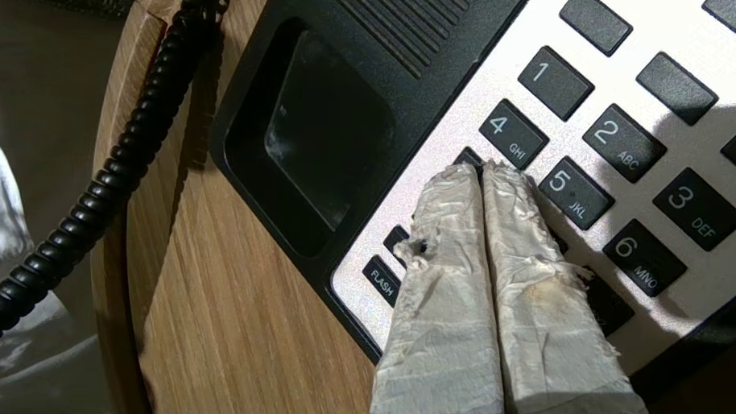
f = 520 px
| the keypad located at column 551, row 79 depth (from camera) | 12 cm |
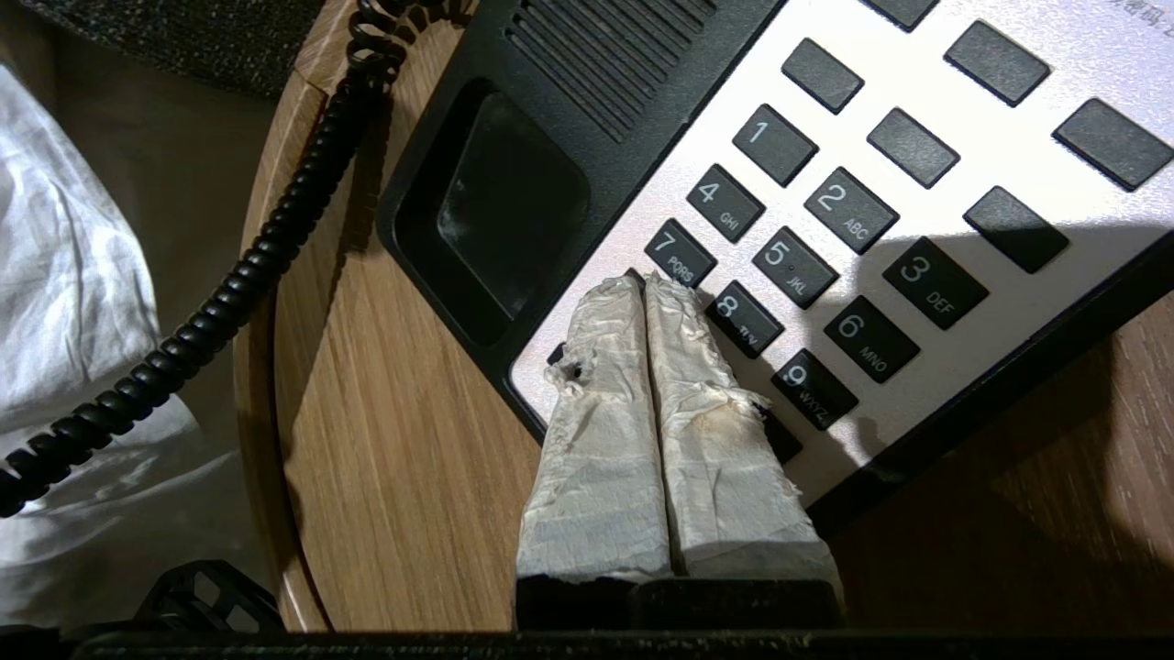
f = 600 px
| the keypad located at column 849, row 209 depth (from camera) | 11 cm |
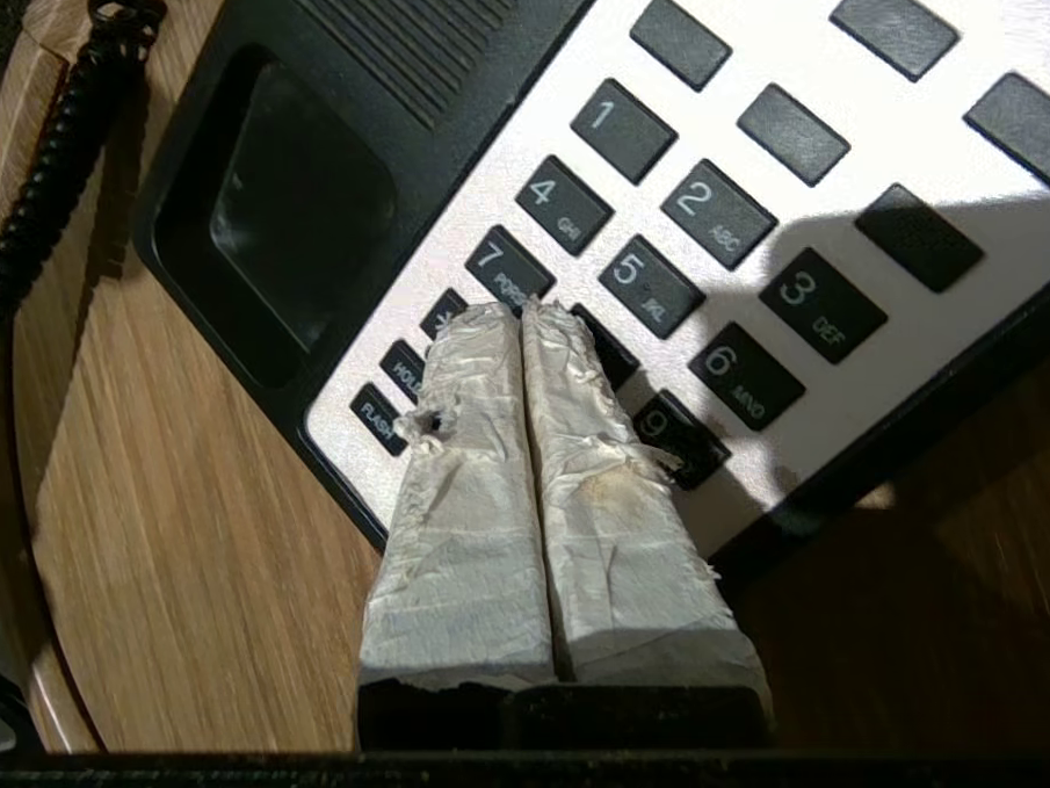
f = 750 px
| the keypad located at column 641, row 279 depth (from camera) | 12 cm |
